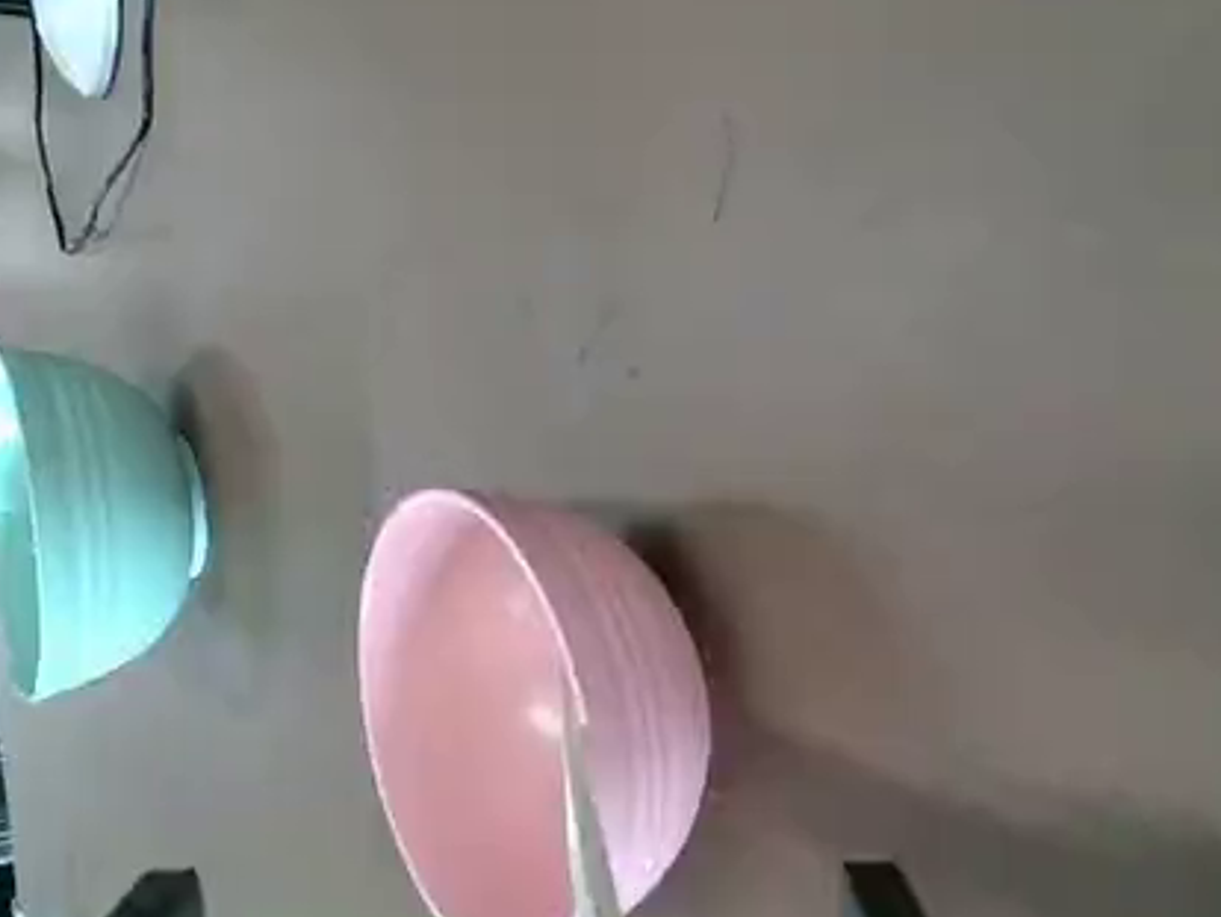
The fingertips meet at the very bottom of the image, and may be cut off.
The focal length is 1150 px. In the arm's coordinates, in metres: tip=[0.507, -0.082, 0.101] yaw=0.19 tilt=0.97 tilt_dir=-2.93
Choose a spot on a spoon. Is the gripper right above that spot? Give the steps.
Spoon: at (591, 888)
Spot straight below the gripper: (1017, 719)
Error right in the image ≈ -0.022 m
Error up in the image ≈ -0.018 m
Image right, in the arm's axes = (cos(yaw), sin(yaw)) = (cos(0.19), sin(0.19)) = (0.982, 0.189)
Image up, in the arm's axes = (-sin(yaw), cos(yaw)) = (-0.189, 0.982)
Move = error right * image right + error up * image up = -0.022 * (0.982, 0.189) + (-0.018) * (-0.189, 0.982) = (-0.018, -0.022) m
New position = tip + move = (0.507, -0.082) + (-0.018, -0.022) = (0.489, -0.104) m
Length of the move = sqrt((-0.018)^2 + (-0.022)^2) = 0.028 m
Lined up (within 0.02 m)? 0.028 >= 0.02, so no
